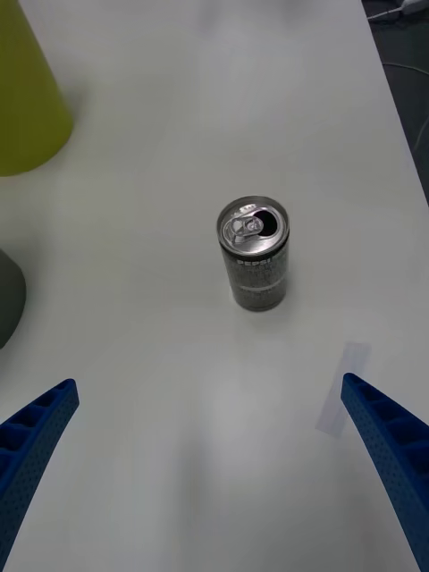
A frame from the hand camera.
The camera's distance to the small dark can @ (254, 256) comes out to 24 cm.
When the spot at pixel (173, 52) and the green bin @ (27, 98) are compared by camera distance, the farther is the spot at pixel (173, 52).
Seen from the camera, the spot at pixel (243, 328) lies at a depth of 33 cm.
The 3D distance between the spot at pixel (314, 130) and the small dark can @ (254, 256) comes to 26 cm.
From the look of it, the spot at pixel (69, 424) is 31 cm from the camera.
